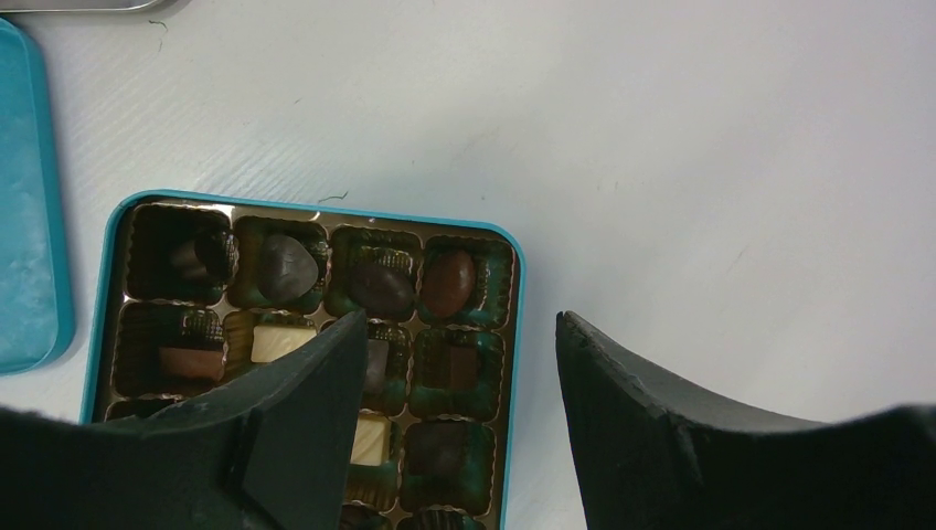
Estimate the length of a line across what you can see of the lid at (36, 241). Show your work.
Real span ≈ 16.8 cm
Opposite edges: (36, 48), (36, 366)
Span in pixels = 366 − 48 = 318 px
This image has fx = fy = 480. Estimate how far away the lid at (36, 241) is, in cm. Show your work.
Depth = focal length × real span / span in pixels = 480 × 16.8 / 318 = 25.4 cm
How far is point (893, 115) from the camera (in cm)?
29.9
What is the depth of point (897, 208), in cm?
29.7
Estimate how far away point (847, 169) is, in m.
0.295
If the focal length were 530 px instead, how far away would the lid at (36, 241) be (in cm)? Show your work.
Depth = focal length × real span / span in pixels = 530 × 16.8 / 318 = 28.0 cm
